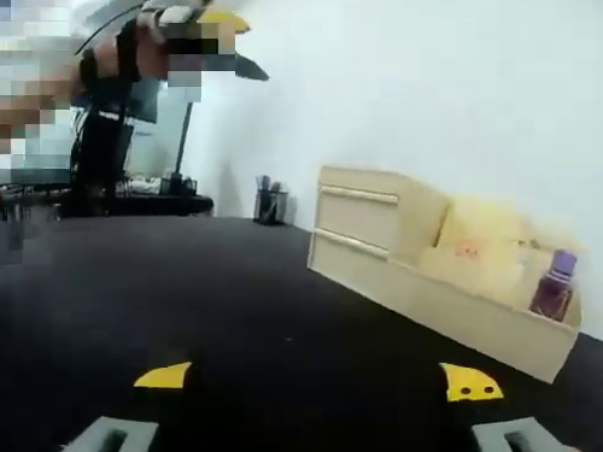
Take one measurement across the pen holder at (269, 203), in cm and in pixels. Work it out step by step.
Physical span ≈ 8.9 cm
Edges: (254, 206), (284, 209)
Span in the image = sqrt((284 - 254)^2 + (209 - 206)^2) = 30 px
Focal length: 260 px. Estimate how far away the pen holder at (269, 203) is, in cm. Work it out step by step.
Distance from the camera = focal length * physical span / span in the image = 260 * 8.9 / 30 = 77.1 cm
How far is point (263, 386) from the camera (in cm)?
13.2
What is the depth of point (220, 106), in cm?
132.6
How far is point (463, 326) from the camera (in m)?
0.20
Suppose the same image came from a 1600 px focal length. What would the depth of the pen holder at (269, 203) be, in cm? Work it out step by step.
Distance from the camera = focal length * physical span / span in the image = 1600 * 8.9 / 30 = 474.7 cm
